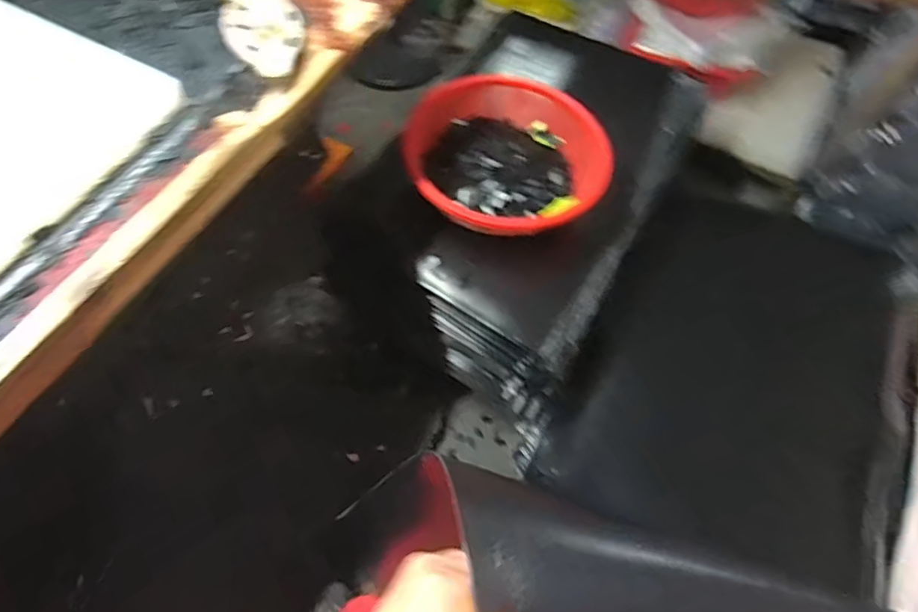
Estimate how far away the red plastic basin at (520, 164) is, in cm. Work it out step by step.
Endpoints: (401, 154), (614, 154)
True span ~ 45.3 cm
Apparent span = 614 - 401 = 213 px
Focal length ~ 550 px
Distance = focal length * true span / apparent span = 550 * 45.3 / 213 = 117.0 cm
